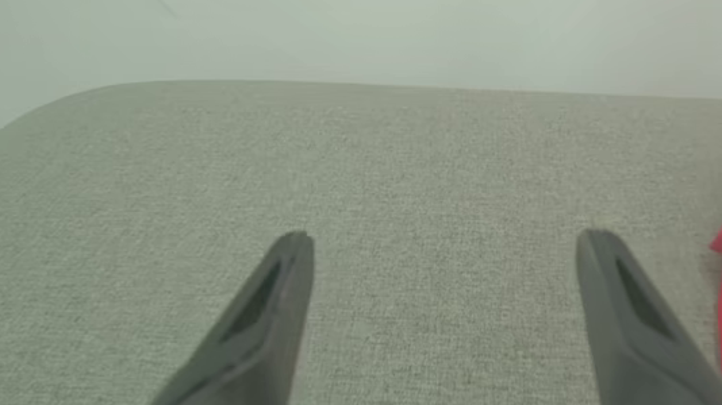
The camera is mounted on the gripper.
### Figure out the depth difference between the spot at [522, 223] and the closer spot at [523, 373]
Roughly 0.069 meters farther from the camera.

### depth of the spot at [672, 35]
Looks like 0.569 meters.

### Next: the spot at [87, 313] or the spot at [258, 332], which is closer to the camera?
The spot at [258, 332] is nearer the lens.

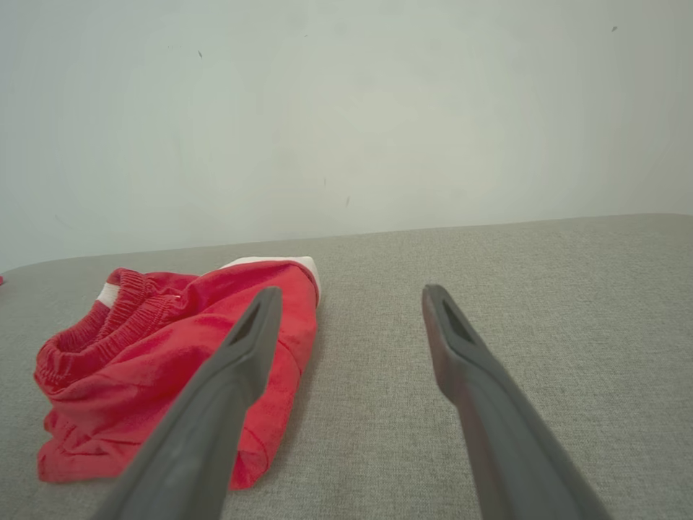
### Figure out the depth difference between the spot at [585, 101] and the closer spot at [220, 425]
Roughly 0.415 meters farther from the camera.

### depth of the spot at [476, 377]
Looks like 0.076 meters.

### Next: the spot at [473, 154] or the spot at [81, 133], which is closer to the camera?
The spot at [473, 154] is nearer the lens.

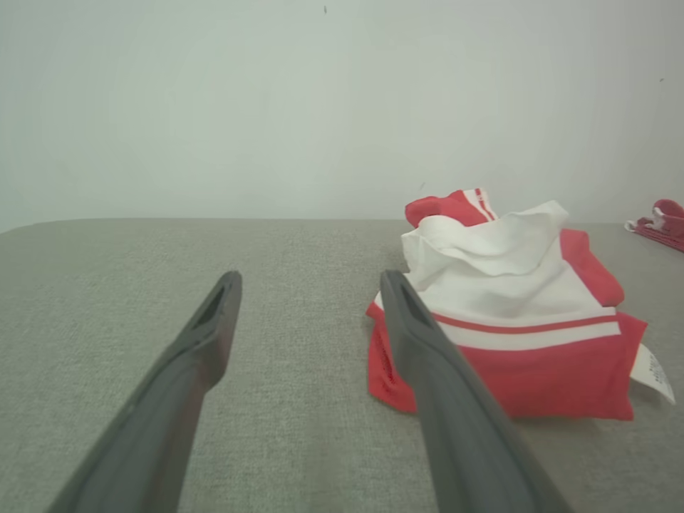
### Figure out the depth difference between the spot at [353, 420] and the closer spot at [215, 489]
Roughly 0.037 meters farther from the camera.

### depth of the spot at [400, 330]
Looks like 0.092 meters.

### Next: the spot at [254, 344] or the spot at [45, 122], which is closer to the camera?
The spot at [254, 344] is nearer the lens.

